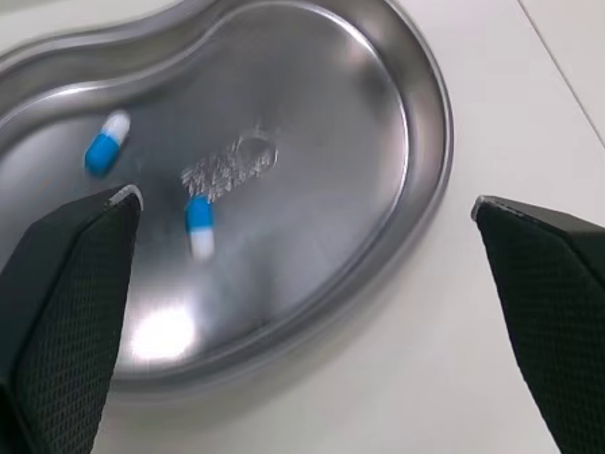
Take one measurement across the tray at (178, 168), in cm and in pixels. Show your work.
True size: about 10.7 cm
Endpoints: (124, 24), (253, 367)
Size in pixels = sqrt((253 - 124)^2 + (367 - 24)^2) = 366 px
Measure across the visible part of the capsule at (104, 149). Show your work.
True size: about 2.2 cm
Endpoints: (91, 172), (127, 114)
Size in pixels = sqrt((127 - 91)^2 + (172 - 114)^2) = 68 px
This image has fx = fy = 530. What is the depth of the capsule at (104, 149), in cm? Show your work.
Depth = focal length * true size / size in pixels = 530 * 2.2 / 68 = 17.1 cm
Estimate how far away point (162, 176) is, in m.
0.173
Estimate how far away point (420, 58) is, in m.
0.194
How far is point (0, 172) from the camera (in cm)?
15.6
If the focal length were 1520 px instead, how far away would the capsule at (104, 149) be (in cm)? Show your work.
Depth = focal length * true size / size in pixels = 1520 * 2.2 / 68 = 49.2 cm
